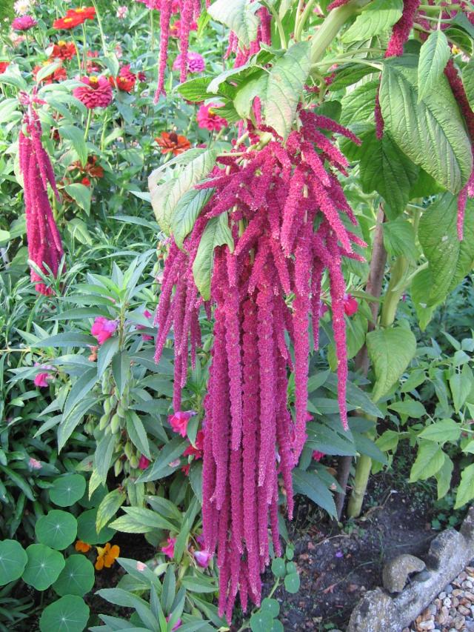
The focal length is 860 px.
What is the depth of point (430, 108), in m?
0.95
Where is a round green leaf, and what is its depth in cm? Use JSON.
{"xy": [42, 566], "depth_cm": 132.4}
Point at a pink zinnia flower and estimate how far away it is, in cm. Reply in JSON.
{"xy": [94, 92], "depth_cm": 190.1}
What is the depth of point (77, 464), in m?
1.47
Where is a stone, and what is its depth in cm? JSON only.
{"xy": [401, 571], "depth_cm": 146.0}
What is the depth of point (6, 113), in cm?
165.2
